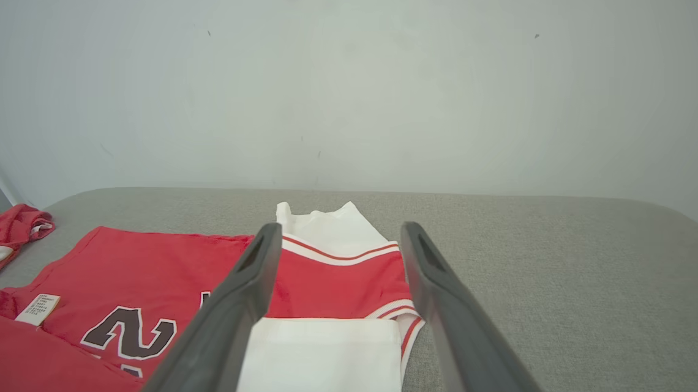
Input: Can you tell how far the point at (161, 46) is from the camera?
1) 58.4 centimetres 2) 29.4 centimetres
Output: 1
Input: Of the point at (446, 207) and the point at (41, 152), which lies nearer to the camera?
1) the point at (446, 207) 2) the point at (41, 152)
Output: 1
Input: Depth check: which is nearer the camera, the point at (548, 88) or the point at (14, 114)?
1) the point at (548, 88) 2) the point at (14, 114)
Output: 1
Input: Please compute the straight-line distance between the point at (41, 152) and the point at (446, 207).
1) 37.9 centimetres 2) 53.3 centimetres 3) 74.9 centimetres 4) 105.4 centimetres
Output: 4
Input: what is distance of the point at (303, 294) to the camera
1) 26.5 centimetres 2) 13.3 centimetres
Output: 1
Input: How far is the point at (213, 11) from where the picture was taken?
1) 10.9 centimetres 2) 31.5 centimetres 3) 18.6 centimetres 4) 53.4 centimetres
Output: 4
